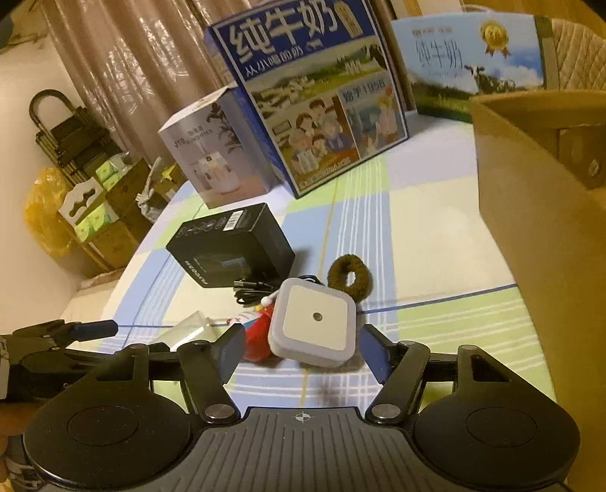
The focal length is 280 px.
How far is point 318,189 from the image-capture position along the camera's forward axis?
1.336 feet

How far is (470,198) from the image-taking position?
277 mm

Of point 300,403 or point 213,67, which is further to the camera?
point 213,67

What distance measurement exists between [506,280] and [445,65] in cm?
37.5

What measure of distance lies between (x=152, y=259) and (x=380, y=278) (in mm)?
411

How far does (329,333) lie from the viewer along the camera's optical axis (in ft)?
0.666

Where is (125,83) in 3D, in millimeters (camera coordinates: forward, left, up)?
(1188, 1038, 1060)

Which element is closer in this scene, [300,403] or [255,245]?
[300,403]

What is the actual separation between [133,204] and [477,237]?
4.061ft

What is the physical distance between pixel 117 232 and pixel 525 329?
128.9 cm

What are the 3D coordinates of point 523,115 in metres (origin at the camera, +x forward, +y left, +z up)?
(0.167, -0.196, 0.129)

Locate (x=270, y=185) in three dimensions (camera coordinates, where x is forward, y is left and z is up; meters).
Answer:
(0.460, 0.050, 0.128)

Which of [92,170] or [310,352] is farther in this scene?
[92,170]

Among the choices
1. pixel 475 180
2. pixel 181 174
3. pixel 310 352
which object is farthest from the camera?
pixel 181 174

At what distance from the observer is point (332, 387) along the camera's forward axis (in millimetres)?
203

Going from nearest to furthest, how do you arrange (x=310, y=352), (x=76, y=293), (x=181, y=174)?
(x=310, y=352) < (x=181, y=174) < (x=76, y=293)

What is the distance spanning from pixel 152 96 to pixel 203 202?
1265mm

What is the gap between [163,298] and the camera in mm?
376

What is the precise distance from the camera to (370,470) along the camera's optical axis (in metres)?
0.039

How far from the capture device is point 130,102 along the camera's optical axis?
1.289 metres

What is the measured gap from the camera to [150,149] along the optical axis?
152.6 centimetres

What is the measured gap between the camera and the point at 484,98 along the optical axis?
170mm

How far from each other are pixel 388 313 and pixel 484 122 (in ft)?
0.581
